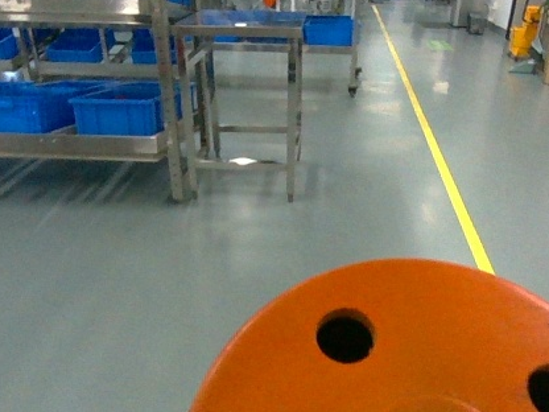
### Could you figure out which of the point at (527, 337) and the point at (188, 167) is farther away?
point at (188, 167)

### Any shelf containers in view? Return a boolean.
true

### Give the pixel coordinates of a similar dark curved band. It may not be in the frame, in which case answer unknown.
unknown

